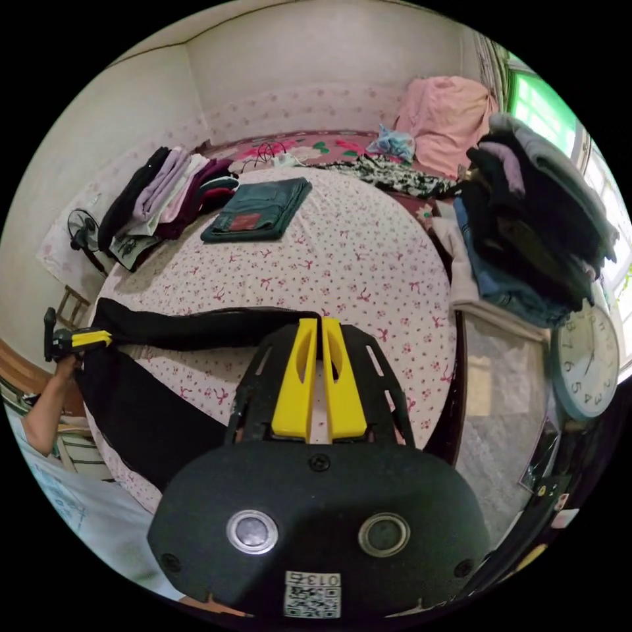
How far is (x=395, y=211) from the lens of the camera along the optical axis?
0.450 meters

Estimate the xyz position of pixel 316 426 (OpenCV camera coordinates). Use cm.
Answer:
(0.0, 15.9, 25.0)

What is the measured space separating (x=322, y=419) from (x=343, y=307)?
0.192 meters

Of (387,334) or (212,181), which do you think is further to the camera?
(212,181)

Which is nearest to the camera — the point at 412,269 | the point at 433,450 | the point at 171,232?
the point at 433,450

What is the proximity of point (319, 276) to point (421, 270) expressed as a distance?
22.2 cm

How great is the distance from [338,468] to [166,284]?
56.9cm

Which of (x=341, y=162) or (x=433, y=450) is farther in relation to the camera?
(x=341, y=162)

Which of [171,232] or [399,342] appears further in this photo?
[171,232]

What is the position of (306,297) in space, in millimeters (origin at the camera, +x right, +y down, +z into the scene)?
(-19, -43, 345)

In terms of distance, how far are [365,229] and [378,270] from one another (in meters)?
0.137

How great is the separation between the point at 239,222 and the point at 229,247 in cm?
7.4

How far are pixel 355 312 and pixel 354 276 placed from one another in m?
0.082

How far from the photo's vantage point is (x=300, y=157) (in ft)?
2.925

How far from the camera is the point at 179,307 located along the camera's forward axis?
14.27 inches

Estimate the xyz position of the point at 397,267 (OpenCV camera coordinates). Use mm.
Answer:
(172, -112, 362)

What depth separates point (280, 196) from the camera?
1.539ft

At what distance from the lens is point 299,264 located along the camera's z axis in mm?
382

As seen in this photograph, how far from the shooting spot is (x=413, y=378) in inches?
10.50

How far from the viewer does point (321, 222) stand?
441mm

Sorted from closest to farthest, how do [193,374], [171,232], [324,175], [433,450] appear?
[433,450] → [193,374] → [171,232] → [324,175]

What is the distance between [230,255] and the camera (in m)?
0.415

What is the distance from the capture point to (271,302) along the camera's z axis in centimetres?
34.6
